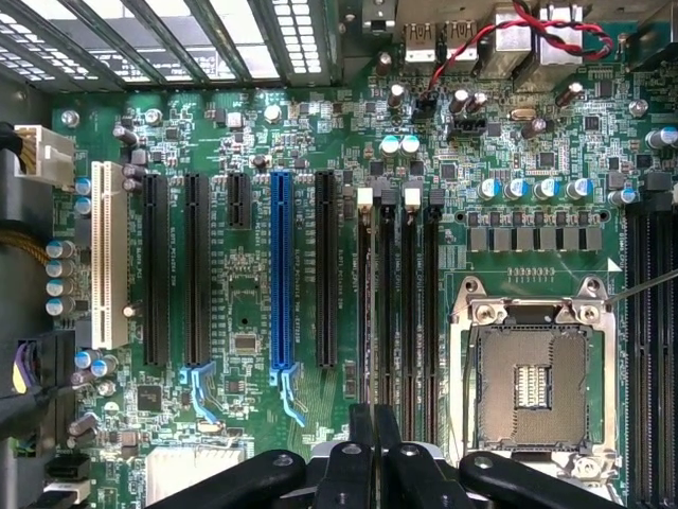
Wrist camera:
need distance the point at (297, 176) to the bare processor socket near (531, 381)
Answer in cm. Answer: 14.7 centimeters
Guess how far the point at (297, 176) is from the lens. Answer in cm. Answer: 20.1 centimeters
Estimate the camera's range to the bare processor socket near (531, 381). Answer in cm. Answer: 19.4 centimeters
Tell me the distance between the camera and the point at (503, 326). Answer in cm. Answer: 19.4 centimeters
I'm checking: the point at (291, 409) further than 30 centimeters from the camera? Yes or no? Answer: no
How far away does the point at (428, 244) sit from the point where this was shot (cm)? Answer: 19.5 centimeters
Camera distance of the point at (181, 455) (cm)? Answer: 19.6 centimeters
